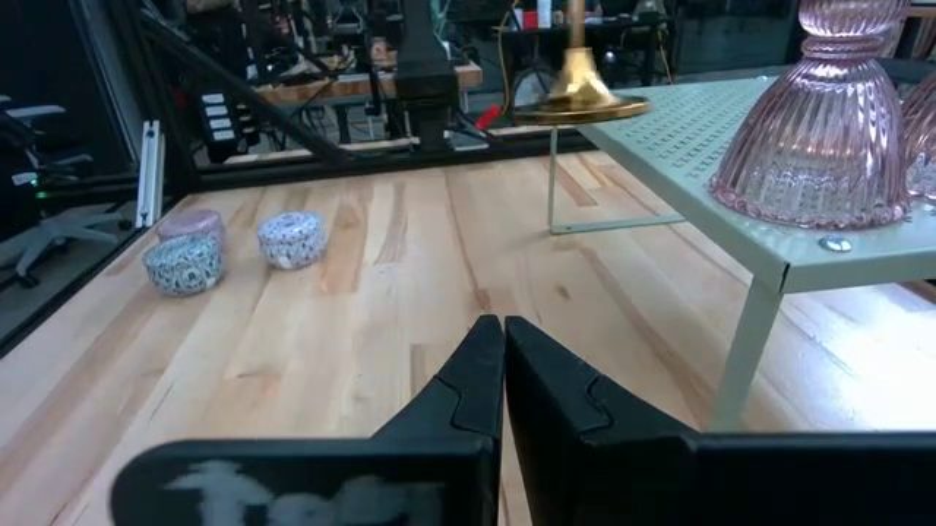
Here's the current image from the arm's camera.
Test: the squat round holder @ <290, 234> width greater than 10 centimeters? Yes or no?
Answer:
No.
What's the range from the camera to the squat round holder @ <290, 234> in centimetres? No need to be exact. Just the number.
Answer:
44
